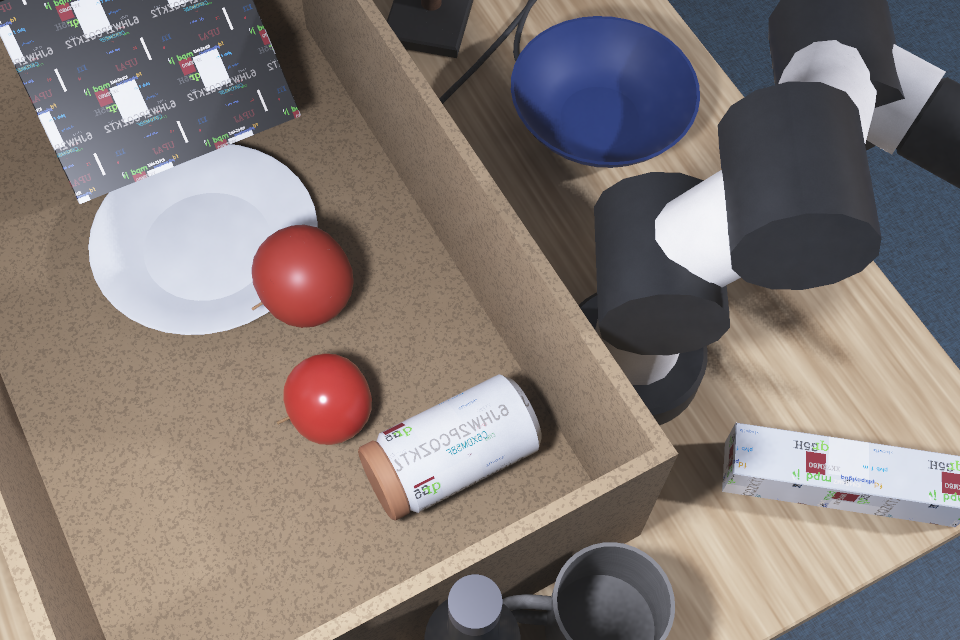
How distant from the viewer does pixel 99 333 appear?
0.960m

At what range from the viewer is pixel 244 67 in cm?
96.5

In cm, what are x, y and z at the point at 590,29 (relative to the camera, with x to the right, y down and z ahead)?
(10.5, -27.5, 108.4)

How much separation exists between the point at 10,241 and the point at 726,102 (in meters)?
0.667

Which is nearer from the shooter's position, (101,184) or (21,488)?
(21,488)

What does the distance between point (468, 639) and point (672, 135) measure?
553 mm

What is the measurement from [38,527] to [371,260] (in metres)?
0.355

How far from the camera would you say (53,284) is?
98.1cm

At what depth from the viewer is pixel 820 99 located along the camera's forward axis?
70.7 cm

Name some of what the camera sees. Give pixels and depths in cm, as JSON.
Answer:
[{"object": "plate", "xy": [194, 239], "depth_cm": 100.1}, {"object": "mug", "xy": [603, 597], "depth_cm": 86.2}]

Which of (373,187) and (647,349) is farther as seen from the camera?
(373,187)

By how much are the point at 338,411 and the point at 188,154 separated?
266 mm

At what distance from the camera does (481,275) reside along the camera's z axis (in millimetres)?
939

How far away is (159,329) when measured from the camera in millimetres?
938

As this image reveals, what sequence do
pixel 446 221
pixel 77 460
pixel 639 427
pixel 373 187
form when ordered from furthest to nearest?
pixel 373 187 → pixel 446 221 → pixel 77 460 → pixel 639 427

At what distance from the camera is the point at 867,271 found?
100.8cm

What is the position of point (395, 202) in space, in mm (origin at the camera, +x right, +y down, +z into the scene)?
(-76, -105, 1028)

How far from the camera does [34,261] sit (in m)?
0.991
